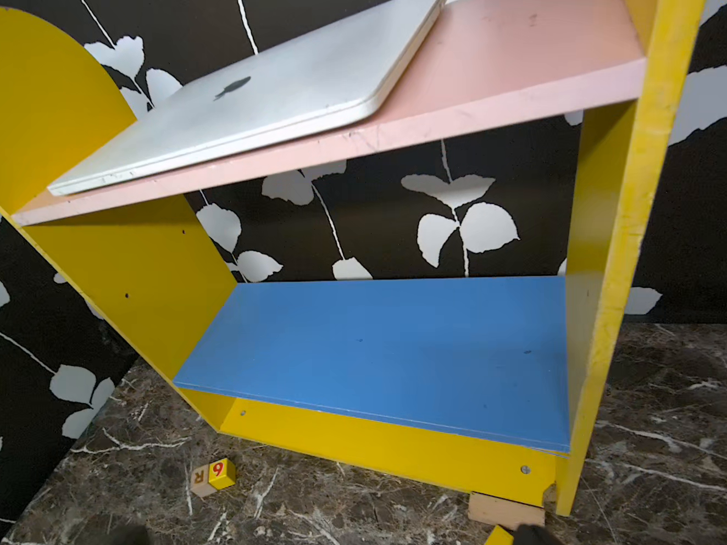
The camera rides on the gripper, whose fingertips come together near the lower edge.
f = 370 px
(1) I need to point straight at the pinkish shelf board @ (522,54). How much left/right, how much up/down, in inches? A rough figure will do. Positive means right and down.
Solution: (+4, -5)
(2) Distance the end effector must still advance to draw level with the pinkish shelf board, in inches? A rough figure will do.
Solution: 6
